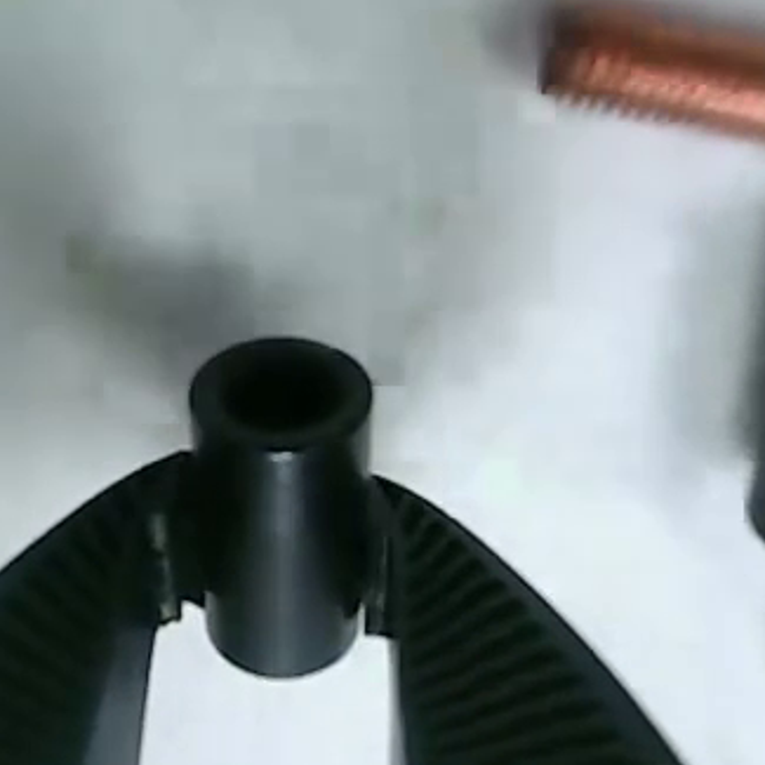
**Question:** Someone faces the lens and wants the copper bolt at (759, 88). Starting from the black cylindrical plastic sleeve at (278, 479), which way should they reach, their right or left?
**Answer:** Left

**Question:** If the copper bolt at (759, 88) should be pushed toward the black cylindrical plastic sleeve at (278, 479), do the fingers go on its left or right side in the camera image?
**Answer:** Right

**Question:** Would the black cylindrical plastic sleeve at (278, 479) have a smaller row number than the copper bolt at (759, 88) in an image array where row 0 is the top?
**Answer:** No

